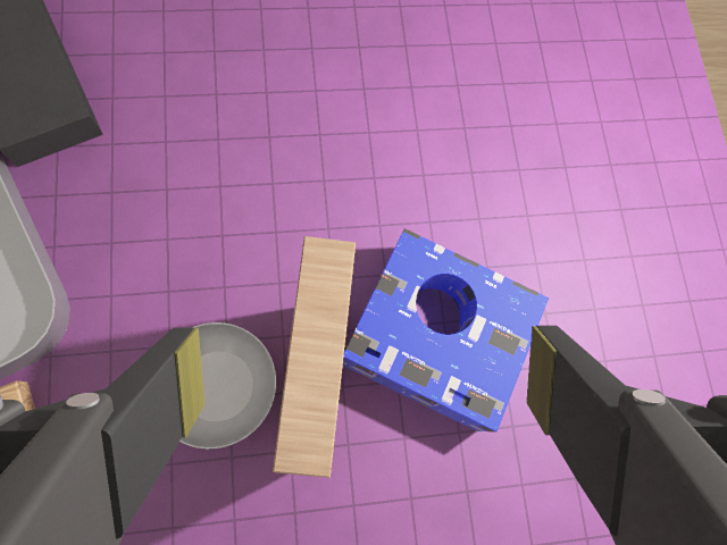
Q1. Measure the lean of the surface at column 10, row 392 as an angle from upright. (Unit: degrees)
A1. ~89°

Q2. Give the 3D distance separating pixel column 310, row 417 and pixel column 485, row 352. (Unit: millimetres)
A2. ~203 mm

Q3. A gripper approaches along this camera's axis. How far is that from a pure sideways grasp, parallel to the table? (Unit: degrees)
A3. ~74°

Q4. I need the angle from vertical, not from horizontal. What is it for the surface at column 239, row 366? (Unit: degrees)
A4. ~88°

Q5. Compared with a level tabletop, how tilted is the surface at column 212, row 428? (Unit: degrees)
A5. ~39°

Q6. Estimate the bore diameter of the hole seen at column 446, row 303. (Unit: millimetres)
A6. ~50 mm

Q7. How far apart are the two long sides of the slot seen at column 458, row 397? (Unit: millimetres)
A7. ~7 mm

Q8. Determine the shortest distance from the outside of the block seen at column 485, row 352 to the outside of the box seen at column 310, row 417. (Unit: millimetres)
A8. ~6 mm

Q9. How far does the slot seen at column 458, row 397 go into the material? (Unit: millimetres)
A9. ~5 mm

